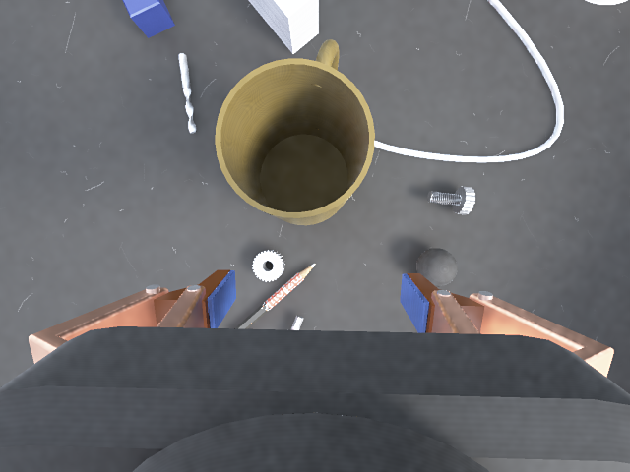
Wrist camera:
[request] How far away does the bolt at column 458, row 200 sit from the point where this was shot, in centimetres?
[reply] 24.6
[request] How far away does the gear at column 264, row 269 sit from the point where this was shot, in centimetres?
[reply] 25.1
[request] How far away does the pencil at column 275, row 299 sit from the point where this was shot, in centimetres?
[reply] 25.6
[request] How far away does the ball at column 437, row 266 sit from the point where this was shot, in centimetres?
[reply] 23.1
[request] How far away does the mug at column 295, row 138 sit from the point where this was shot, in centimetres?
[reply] 25.9
